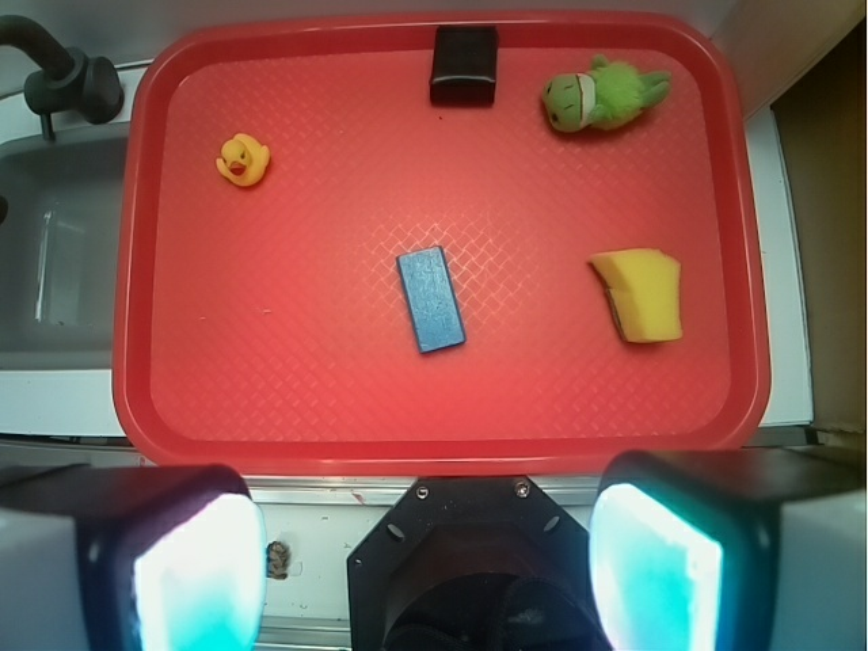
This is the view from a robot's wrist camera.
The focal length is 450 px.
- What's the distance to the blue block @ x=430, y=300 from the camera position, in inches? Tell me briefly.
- The camera is separated from the blue block @ x=430, y=300 by 11.1 inches.
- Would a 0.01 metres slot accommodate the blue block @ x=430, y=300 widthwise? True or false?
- False
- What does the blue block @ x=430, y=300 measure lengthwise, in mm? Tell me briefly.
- End to end, the blue block @ x=430, y=300 spans about 63 millimetres.
